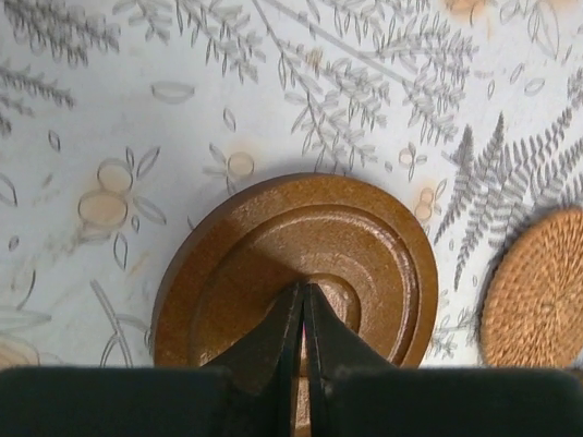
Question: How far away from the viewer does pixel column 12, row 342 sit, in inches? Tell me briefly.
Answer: From where the picture was taken, pixel column 12, row 342 is about 4.7 inches away.

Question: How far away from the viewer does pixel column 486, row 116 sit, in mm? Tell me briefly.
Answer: The distance between the lens and pixel column 486, row 116 is 172 millimeters.

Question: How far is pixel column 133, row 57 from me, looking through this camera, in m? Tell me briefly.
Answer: From where the picture was taken, pixel column 133, row 57 is about 0.118 meters away.

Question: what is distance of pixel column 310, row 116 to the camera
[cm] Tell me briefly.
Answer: Relative to the camera, pixel column 310, row 116 sits at a depth of 14.2 centimeters.

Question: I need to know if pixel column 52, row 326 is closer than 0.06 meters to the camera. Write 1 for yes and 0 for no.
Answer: 0

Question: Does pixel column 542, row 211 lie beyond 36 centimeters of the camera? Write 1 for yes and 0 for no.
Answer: 0

